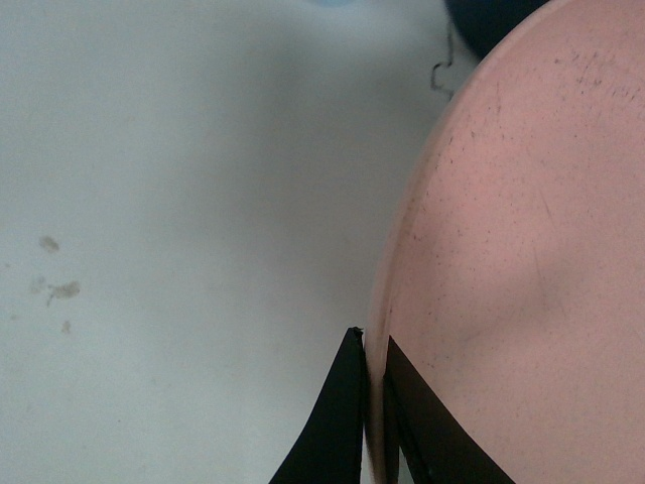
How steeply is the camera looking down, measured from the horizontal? Approximately 80 degrees.
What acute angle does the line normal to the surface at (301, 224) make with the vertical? Approximately 0 degrees.
